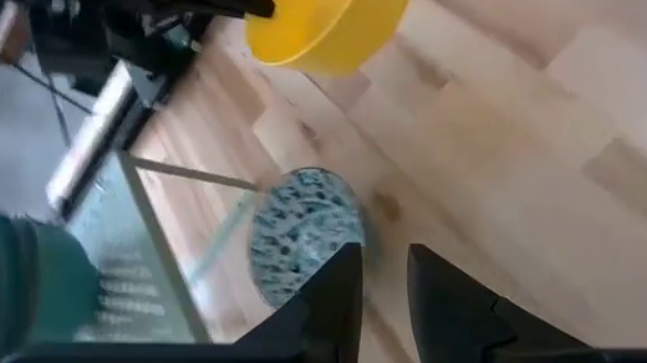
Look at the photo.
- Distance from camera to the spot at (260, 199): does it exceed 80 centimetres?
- Nope
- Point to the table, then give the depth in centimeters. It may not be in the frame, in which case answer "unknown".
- (500, 154), 30 centimetres
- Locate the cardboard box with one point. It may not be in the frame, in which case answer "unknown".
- unknown
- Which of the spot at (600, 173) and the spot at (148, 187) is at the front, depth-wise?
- The spot at (600, 173)
